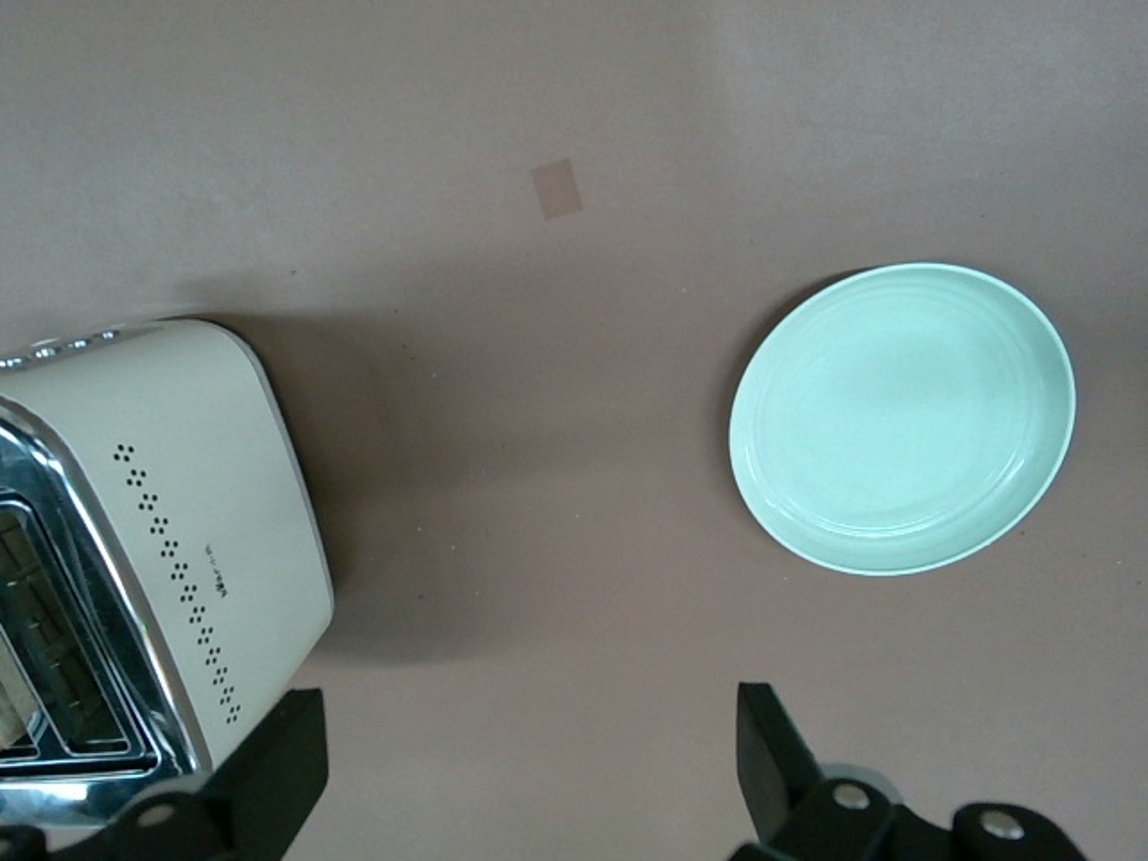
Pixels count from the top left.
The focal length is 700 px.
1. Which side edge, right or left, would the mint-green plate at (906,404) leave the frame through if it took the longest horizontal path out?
left
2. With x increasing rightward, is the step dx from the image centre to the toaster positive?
no
